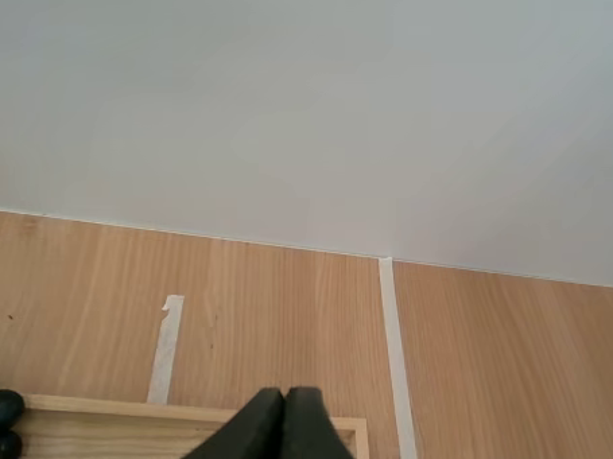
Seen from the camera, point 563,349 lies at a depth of 16.4 in.
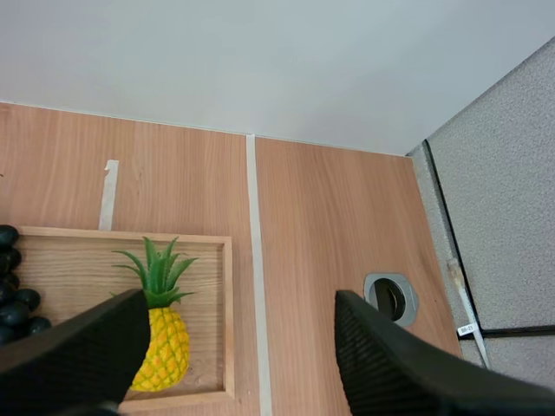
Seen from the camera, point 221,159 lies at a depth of 16.9 in.
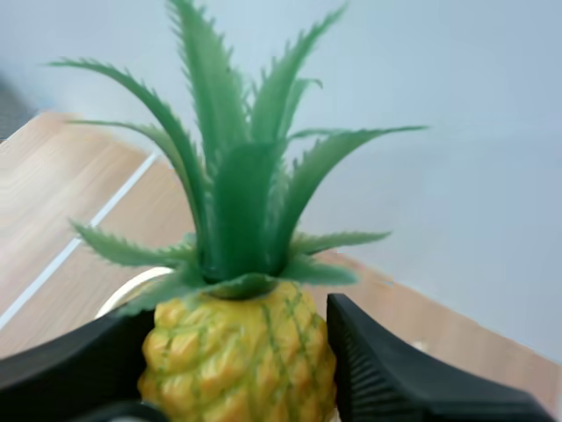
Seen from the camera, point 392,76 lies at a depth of 8.6 in.
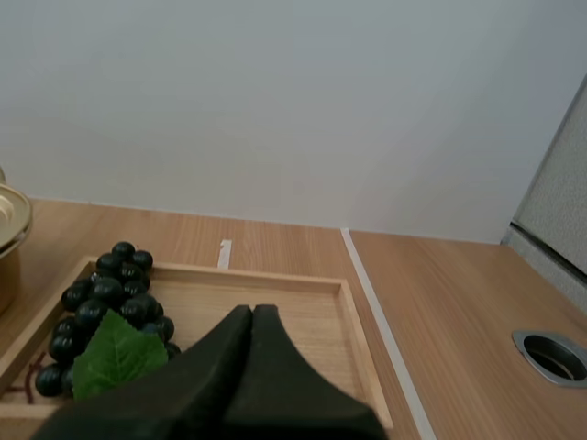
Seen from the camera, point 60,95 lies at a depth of 16.0 in.
